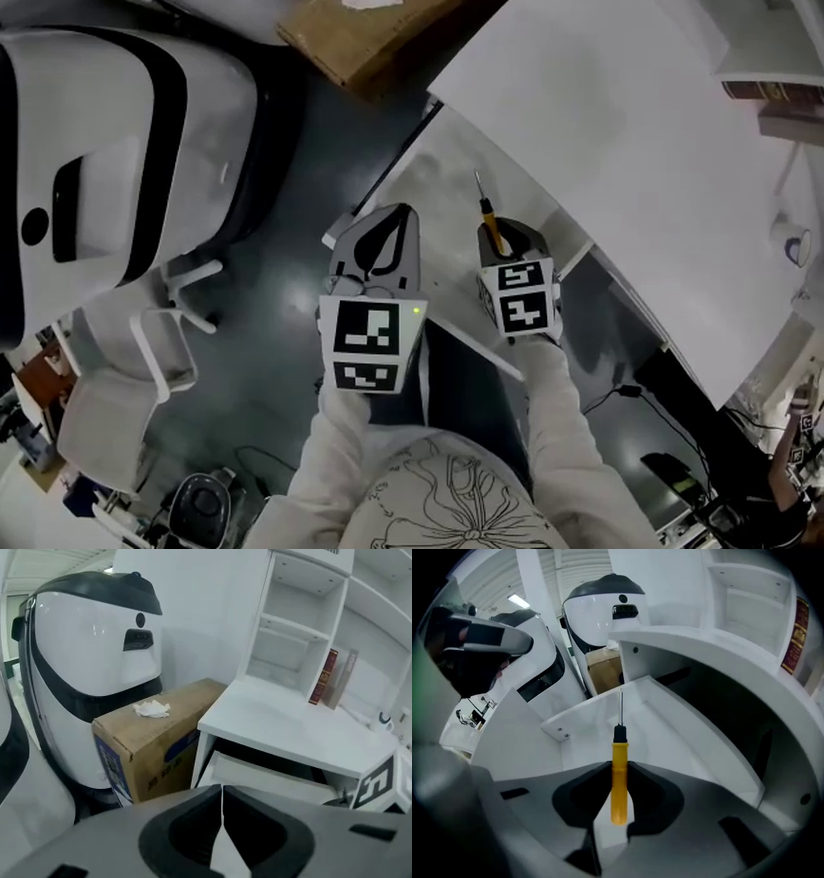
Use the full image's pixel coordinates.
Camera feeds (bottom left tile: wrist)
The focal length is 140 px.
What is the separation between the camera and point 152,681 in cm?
66.8

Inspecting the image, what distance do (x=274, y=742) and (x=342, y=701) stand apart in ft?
2.427

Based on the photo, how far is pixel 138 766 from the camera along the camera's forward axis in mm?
285

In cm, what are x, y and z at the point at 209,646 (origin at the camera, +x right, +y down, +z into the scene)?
(1.4, -37.1, 76.0)

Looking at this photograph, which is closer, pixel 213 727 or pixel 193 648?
pixel 213 727

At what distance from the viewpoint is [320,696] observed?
1.509 ft

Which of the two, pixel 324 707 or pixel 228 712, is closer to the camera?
pixel 228 712

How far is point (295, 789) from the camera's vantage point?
11.55 inches

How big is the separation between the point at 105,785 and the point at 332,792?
0.860m

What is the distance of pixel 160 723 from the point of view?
34.9 cm

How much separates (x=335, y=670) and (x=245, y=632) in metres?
0.512

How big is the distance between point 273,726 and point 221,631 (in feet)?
2.102

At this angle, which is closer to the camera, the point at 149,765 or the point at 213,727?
the point at 213,727

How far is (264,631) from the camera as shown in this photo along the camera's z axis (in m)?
0.612

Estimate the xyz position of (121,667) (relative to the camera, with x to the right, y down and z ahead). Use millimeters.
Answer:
(-298, -160, 466)

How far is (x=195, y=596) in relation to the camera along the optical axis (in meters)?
0.671

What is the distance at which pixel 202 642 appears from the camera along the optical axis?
0.763 metres

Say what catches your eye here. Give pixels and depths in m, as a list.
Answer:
- cardboard box [155, 733]: 0.320 m
